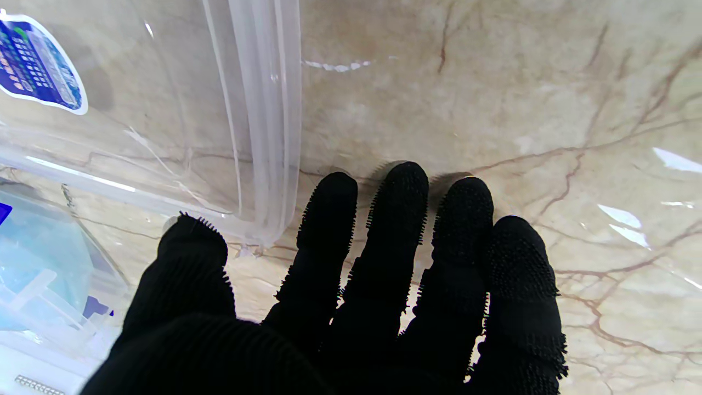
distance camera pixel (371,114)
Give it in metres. about 0.101m
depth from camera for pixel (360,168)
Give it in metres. about 0.117m
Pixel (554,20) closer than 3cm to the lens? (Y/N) N
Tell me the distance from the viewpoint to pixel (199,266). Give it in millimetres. about 85mm
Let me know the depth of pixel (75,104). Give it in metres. about 0.136m
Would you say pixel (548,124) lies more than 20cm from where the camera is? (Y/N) N
